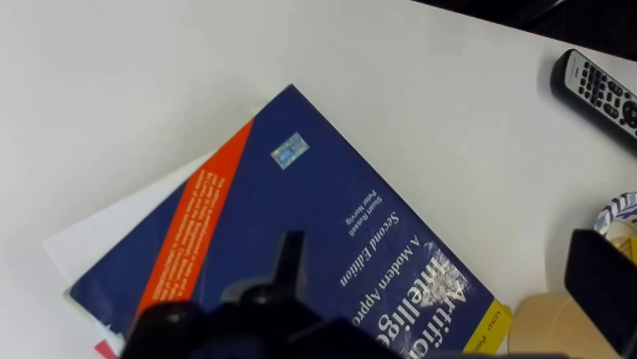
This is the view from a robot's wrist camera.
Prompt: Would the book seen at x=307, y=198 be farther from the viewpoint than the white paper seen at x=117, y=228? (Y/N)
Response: Y

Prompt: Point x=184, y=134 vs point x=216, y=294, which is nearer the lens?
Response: point x=216, y=294

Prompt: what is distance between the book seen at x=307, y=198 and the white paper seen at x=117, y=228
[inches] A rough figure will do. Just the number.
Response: 4

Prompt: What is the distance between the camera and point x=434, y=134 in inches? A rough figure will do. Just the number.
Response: 16

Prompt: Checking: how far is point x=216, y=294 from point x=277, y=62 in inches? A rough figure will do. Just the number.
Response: 7

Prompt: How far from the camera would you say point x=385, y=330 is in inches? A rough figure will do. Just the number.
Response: 12

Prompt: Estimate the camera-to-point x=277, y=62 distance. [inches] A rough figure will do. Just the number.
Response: 14

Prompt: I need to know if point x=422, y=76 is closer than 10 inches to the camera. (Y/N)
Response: N

